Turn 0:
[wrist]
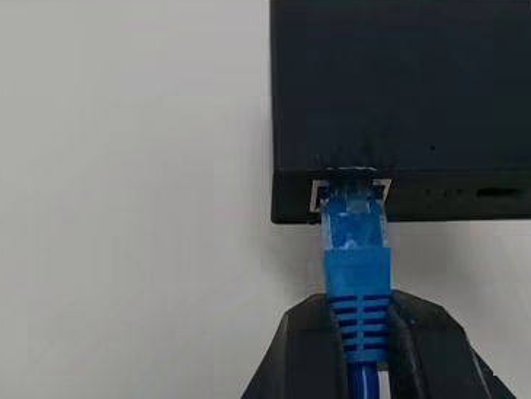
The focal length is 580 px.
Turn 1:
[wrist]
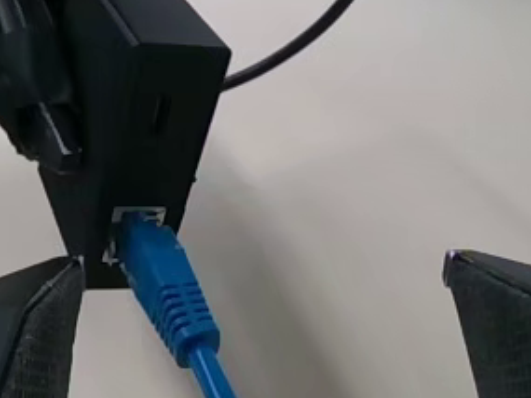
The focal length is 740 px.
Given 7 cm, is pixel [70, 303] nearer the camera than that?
No.
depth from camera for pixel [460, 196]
33.2 cm.
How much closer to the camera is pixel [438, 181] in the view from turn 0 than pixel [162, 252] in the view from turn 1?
3.9 cm.
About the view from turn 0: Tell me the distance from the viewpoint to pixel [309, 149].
9.7 cm.
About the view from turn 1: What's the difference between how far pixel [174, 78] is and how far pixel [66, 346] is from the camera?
3.7 cm.
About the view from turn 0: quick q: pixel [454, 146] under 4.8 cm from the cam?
No.
